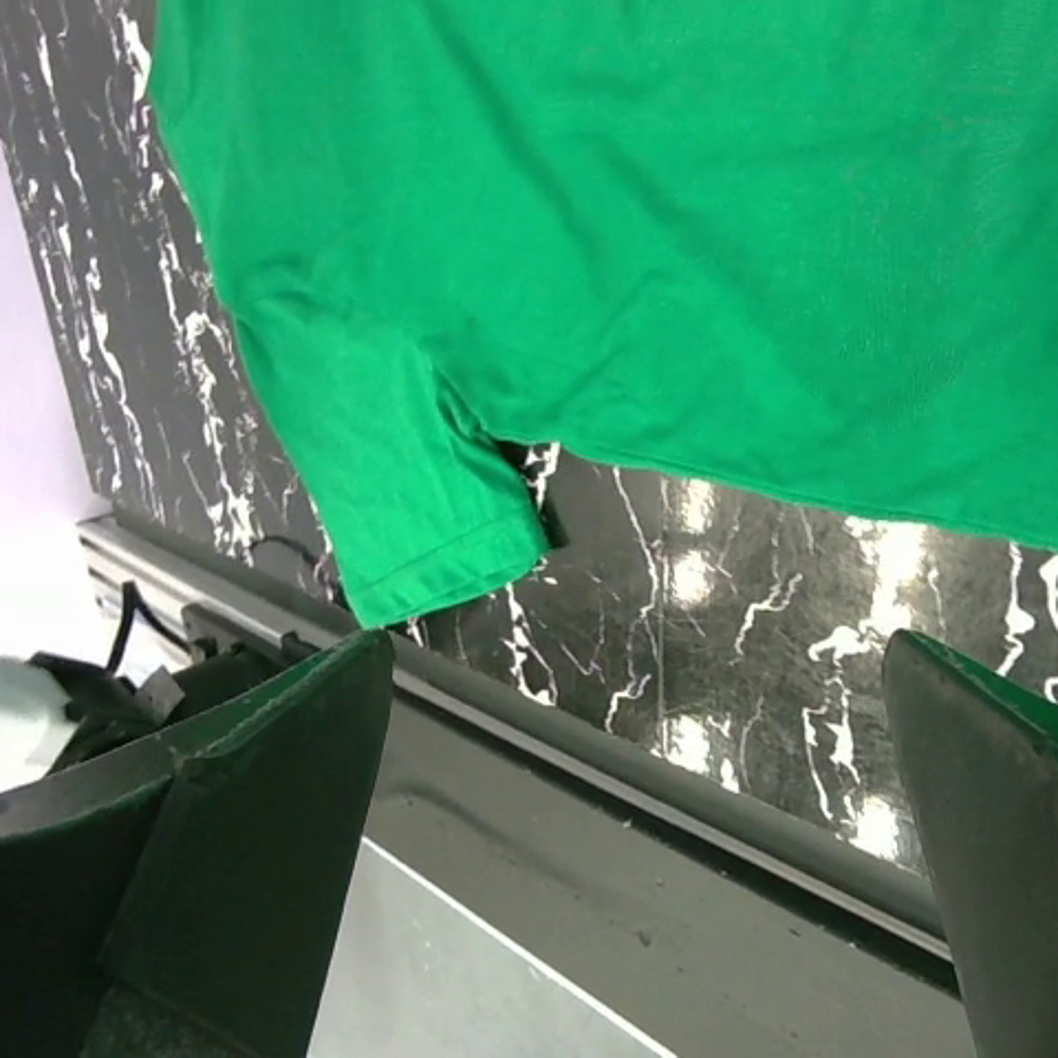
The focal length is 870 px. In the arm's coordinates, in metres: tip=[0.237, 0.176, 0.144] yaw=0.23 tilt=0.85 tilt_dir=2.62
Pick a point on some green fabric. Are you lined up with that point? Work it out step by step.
Green fabric: at (981, 265)
Where the gripper would land if lowered vertically: (935, 491)
Offset right in the image ≈ 0.007 m
Offset up in the image ≈ 0.061 m
Image right, in the arm's axes = (cos(yaw), sin(yaw)) = (cos(0.23), sin(0.23)) = (0.974, 0.228)
Image up, in the arm's axes = (-sin(yaw), cos(yaw)) = (-0.228, 0.974)
Move = offset right * image right + offset up * image up = 0.007 * (0.974, 0.228) + 0.061 * (-0.228, 0.974) = (-0.007, 0.061) m
New position = tip + move = (0.237, 0.176) + (-0.007, 0.061) = (0.230, 0.237) m
Distance to move = sqrt((-0.007)^2 + 0.061^2) = 0.061 m
Lined up (within 0.02 m)? 0.061 >= 0.02, so no
